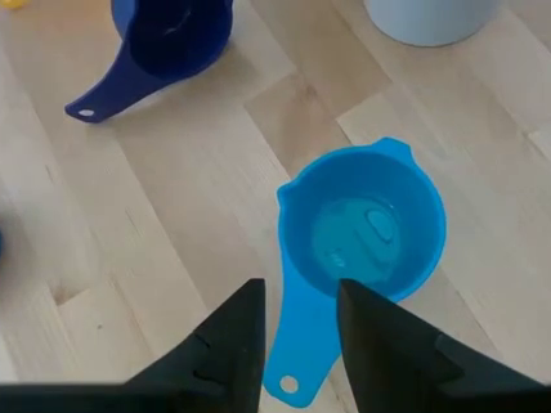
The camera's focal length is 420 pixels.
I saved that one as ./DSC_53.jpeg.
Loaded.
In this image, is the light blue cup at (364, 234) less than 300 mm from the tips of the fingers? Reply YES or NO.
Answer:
YES.
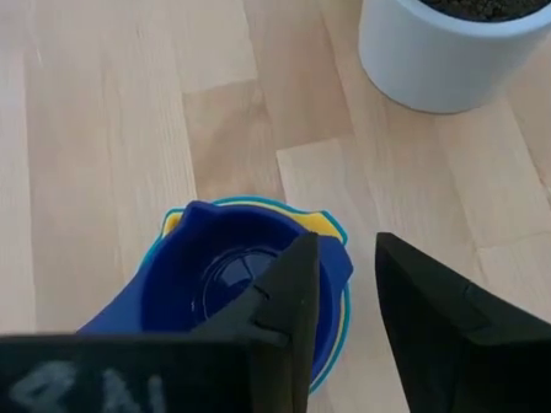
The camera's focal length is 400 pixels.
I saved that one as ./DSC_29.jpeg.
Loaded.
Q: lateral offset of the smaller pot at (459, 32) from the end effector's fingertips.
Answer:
Right by 52 mm.
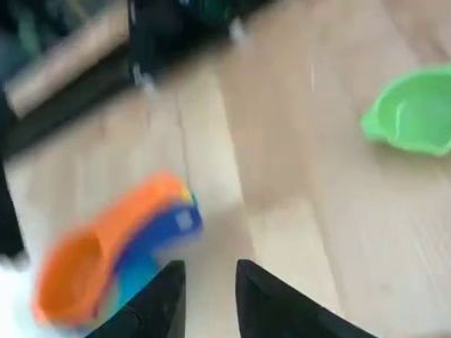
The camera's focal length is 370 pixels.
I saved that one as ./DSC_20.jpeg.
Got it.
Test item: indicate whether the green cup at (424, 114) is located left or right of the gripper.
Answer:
Right.
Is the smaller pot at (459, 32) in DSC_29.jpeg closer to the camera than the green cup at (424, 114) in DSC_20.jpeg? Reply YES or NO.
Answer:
YES.
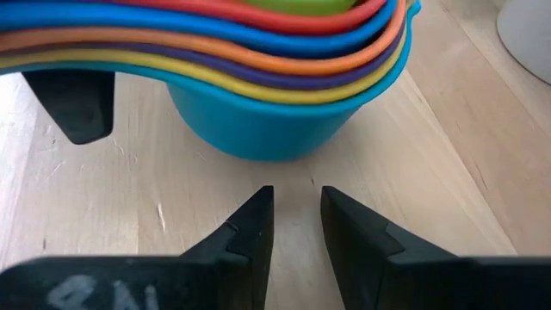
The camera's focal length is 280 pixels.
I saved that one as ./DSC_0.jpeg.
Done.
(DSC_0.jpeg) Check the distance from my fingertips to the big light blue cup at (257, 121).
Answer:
Approximately 43 mm.
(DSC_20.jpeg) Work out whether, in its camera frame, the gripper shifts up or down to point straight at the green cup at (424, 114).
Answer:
Up.
